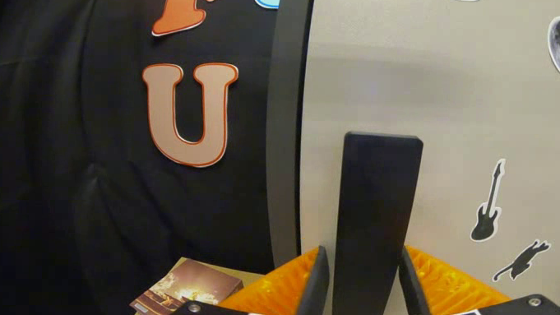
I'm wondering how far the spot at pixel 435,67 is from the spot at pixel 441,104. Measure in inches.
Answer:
Roughly 0.9 in.
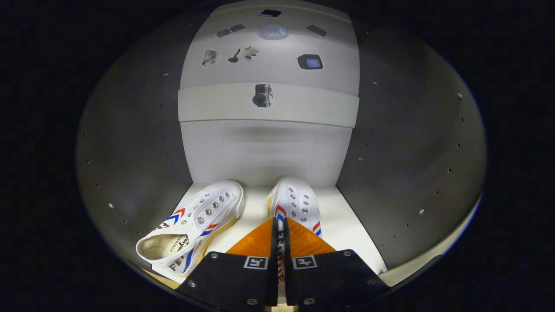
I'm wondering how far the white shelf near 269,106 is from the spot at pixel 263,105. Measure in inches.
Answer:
Roughly 0.3 in.
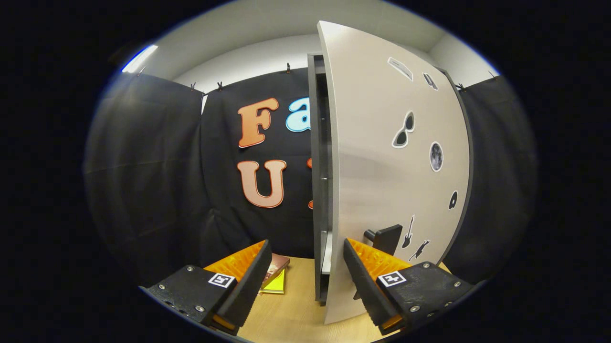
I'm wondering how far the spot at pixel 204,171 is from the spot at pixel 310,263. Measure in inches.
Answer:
Roughly 34.8 in.
